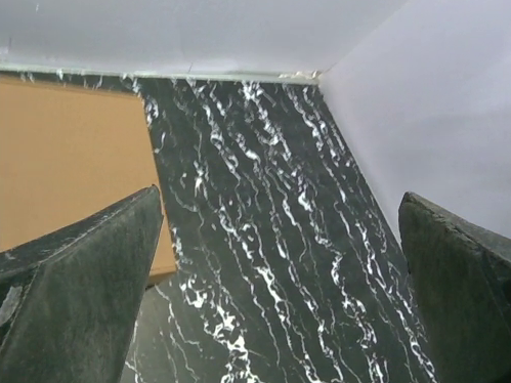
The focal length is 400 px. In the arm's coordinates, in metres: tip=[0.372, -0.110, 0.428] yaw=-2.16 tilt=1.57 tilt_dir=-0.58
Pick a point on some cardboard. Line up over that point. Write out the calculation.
Cardboard: at (70, 146)
Going straight down, the gripper lands at: (21, 372)
Offset right in the image ≈ -0.050 m, after correcting for the viewing angle (in raw pixels, the point is right of the landing spot)
Offset up in the image ≈ 0.228 m
Image right, in the arm's axes = (cos(yaw), sin(yaw)) = (cos(-2.16), sin(-2.16)) = (-0.556, -0.831)
Image up, in the arm's axes = (-sin(yaw), cos(yaw)) = (0.831, -0.556)
Move = offset right · image right + offset up · image up = -0.050 · (-0.556, -0.831) + 0.228 · (0.831, -0.556) = (0.217, -0.085) m
Target = tip + move = (0.372, -0.110) + (0.217, -0.085) = (0.589, -0.195) m
Length of the move = √(0.217² + (-0.085)²) = 0.233 m
Lined up already (within 0.02 m)? 0.233 ≥ 0.02, so no
